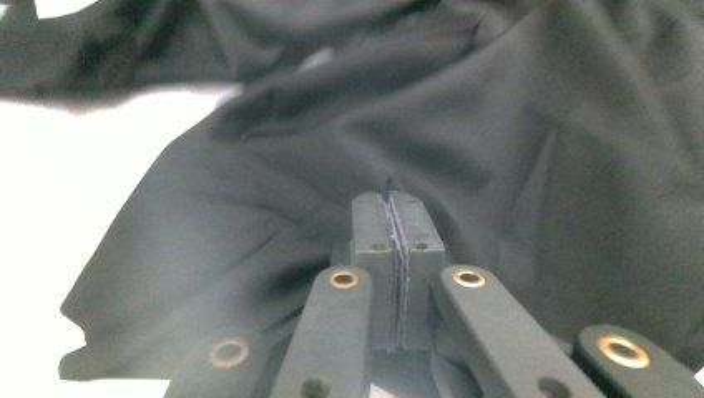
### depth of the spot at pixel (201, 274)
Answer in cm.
Approx. 11.5 cm

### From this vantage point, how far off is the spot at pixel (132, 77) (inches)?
Approx. 7.2 in

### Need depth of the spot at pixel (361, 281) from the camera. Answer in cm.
Approx. 6.9 cm

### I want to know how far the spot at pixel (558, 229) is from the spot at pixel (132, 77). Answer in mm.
Approx. 204 mm

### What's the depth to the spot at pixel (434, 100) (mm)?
Approx. 153 mm

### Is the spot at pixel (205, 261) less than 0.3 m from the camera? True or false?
True

